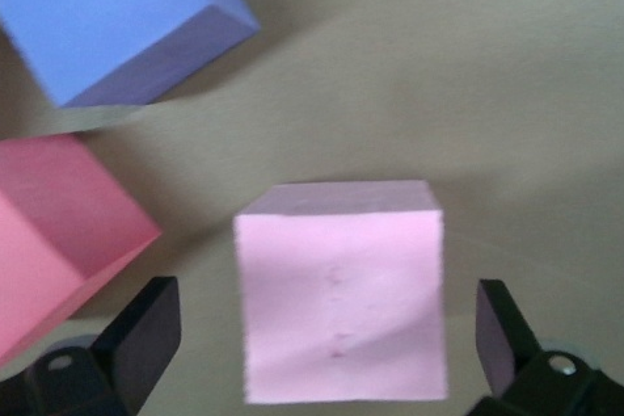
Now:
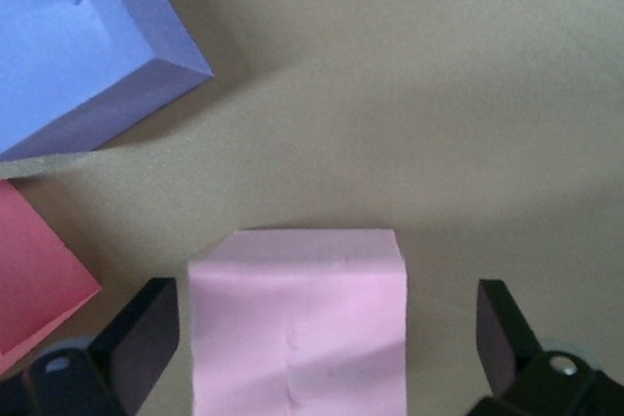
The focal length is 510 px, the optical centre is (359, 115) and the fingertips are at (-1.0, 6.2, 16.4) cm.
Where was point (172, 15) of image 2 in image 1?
out of view
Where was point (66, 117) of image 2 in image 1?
[131, 62]
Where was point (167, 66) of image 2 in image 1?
[220, 14]
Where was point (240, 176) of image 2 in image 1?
[285, 126]
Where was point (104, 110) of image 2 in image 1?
[163, 59]
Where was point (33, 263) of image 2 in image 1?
[101, 206]
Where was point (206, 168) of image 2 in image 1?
[254, 119]
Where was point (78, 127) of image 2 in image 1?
[139, 75]
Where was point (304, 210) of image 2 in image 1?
[343, 161]
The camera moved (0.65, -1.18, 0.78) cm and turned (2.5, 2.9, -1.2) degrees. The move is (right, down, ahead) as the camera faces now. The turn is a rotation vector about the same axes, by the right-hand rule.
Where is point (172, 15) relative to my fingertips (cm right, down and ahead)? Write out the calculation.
Same point in image 1: out of view, so can't triangulate
Depth ≈ 19.6 cm
Right of the camera = (x - centre x) · depth / focal length = (172 - 359) · 19.6 / 510 = -7.2 cm
Down from the camera = (y - centre y) · depth / focal length = (15 - 115) · 19.6 / 510 = -3.8 cm
Offset = (right, down, depth) - fingertips = (-7.2, -3.8, 19.6) - (-1.0, 6.2, 16.4) = (-6.2, -10.0, 3.2) cm
Would the fingertips close on that exact spot? no
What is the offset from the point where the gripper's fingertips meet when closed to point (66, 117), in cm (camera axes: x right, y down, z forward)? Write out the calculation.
Same point in image 1: (131, 62)
Lens distortion: small
With the camera's turn undone = (131, 62) rotated by (-2.5, -2.9, 1.2) degrees = (101, 78)
Shift in y = 78 - 117 = -39 px
Pixels from centre = 78 - 115 = -37 px
Depth = (focal length · move down - pixels from centre · move ahead) / shift = (510 · (-1.18) - (-37) · 0.78) / (-39) = (-601.8 - (-28.86)) / (-39) = -572.94 / (-39) = 14.7 cm
Right of the camera = (x - centre x) · depth / focal length = (66 - 359) · 14.7 / 510 = -8.4 cm
Down from the camera = (y - centre y) · depth / focal length = (117 - 115) · 14.7 / 510 = 0.1 cm
Offset = (right, down, depth) - fingertips = (-8.4, 0.1, 14.7) - (-1.0, 6.2, 16.4) = (-7.4, -6.1, -1.7) cm
Would the fingertips close on that exact spot? no
